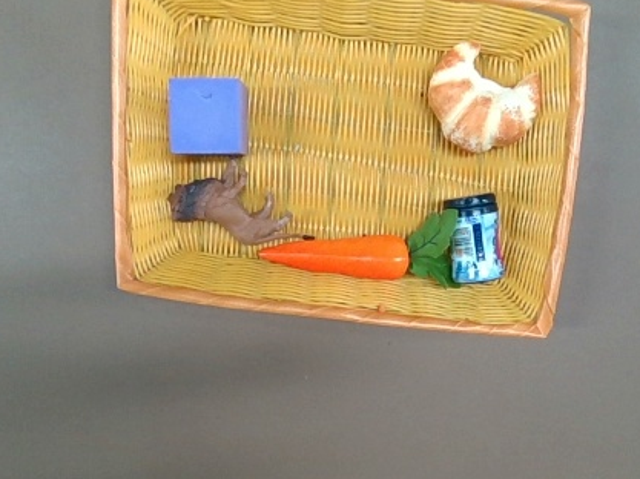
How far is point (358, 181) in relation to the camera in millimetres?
576

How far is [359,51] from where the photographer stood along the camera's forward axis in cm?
56.6

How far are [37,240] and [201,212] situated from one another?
0.177m

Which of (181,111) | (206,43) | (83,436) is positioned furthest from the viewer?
(83,436)

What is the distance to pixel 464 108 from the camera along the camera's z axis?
520 millimetres

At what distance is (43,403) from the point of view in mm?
615

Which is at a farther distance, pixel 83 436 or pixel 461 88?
pixel 83 436

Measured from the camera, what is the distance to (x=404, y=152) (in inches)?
22.49

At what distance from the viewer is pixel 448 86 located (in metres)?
0.524

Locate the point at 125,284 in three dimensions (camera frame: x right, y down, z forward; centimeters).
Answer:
(-17.1, 4.1, 53.2)

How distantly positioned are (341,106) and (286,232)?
5.12 inches

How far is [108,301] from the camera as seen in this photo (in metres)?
0.602

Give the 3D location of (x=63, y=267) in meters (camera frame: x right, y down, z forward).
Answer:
(-0.254, 0.029, 0.603)

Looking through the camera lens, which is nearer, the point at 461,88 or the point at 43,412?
the point at 461,88

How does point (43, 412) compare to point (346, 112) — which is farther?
point (43, 412)

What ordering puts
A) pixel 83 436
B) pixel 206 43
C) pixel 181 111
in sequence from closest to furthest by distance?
pixel 181 111 < pixel 206 43 < pixel 83 436

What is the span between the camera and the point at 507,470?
23.08 inches

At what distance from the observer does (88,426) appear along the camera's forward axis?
0.613 metres

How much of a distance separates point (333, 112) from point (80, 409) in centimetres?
39.4

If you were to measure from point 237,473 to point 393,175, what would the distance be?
34.4 cm

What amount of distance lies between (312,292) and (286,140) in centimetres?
14.7

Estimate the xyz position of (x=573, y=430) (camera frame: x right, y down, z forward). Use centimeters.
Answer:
(25.9, 19.5, 57.9)

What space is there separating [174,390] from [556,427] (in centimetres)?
39.2
